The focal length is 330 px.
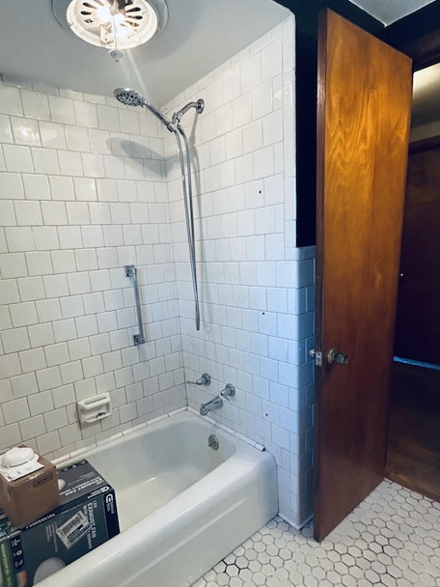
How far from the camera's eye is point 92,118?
1.75 m

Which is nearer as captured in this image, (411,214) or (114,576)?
(114,576)

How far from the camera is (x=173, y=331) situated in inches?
82.6

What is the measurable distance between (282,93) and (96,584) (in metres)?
1.93

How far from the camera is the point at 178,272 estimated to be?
81.8 inches

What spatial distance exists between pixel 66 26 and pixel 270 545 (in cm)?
224

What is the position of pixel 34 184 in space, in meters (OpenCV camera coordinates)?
(-0.86, -0.49, 1.57)

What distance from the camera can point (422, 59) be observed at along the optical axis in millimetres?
1645

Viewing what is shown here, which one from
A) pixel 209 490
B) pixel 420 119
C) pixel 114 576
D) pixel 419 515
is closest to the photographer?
pixel 114 576

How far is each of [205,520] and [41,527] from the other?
2.09ft

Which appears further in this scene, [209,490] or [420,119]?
[420,119]

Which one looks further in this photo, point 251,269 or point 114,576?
point 251,269

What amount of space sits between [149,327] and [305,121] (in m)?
1.30

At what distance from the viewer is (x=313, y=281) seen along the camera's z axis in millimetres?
1523

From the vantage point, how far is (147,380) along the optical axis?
1.97 meters

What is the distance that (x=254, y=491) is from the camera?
4.88 ft

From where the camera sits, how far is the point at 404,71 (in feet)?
5.26

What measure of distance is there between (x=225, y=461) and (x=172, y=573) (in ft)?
1.82

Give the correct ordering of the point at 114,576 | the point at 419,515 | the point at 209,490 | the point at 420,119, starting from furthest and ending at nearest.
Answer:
the point at 420,119 → the point at 419,515 → the point at 209,490 → the point at 114,576

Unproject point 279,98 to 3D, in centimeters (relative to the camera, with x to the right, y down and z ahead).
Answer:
(23, -75, 143)

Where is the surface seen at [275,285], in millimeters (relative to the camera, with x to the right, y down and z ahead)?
(243, -24, 1518)

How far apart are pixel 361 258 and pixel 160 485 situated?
166 cm

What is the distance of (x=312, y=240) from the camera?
1.50 m
